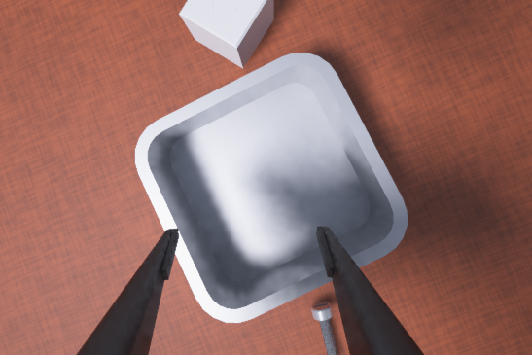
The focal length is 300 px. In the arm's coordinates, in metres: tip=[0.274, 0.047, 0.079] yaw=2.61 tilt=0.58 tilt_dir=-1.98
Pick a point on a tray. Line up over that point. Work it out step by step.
Tray: at (268, 186)
Spot straight below the gripper: (255, 210)
Error right in the image ~ 0.008 m
Error up in the image ~ 0.014 m
Image right, in the arm's axes = (cos(yaw), sin(yaw)) = (cos(2.61), sin(2.61)) = (-0.862, 0.507)
Image up, in the arm's axes = (-sin(yaw), cos(yaw)) = (-0.507, -0.862)
Move = error right * image right + error up * image up = 0.008 * (-0.862, 0.507) + 0.014 * (-0.507, -0.862) = (-0.014, -0.008) m
Target = tip + move = (0.274, 0.047) + (-0.014, -0.008) = (0.260, 0.039) m
Distance to move = sqrt((-0.014)**2 + (-0.008)**2) = 0.016 m
Already lined up (within 0.02 m)? 0.016 < 0.02, so yes
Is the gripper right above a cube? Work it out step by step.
Cube: at (229, 12)
Spot straight below the gripper: (255, 210)
Error right in the image ~ -0.010 m
Error up in the image ~ 0.103 m
Image right, in the arm's axes = (cos(yaw), sin(yaw)) = (cos(2.61), sin(2.61)) = (-0.862, 0.507)
Image up, in the arm's axes = (-sin(yaw), cos(yaw)) = (-0.507, -0.862)
Move = error right * image right + error up * image up = -0.010 * (-0.862, 0.507) + 0.103 * (-0.507, -0.862) = (-0.044, -0.094) m
Target = tip + move = (0.274, 0.047) + (-0.044, -0.094) = (0.230, -0.047) m
Distance to move = sqrt((-0.044)**2 + (-0.094)**2) = 0.104 m
Lined up (within 0.02 m)? 0.104 >= 0.02, so no
